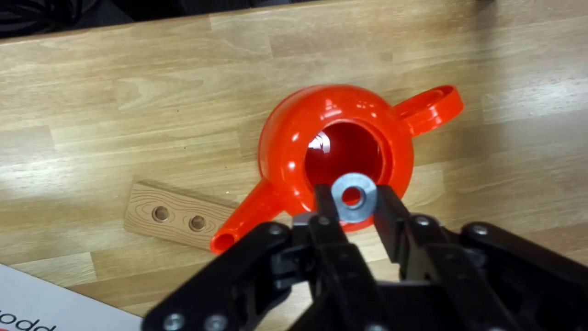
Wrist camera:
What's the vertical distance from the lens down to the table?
28.3 centimetres
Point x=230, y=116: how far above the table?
0.0 centimetres
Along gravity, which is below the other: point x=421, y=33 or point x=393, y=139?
Point x=421, y=33
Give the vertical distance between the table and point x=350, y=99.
8.3 centimetres
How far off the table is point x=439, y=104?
8.2 centimetres
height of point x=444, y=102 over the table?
8.2 centimetres
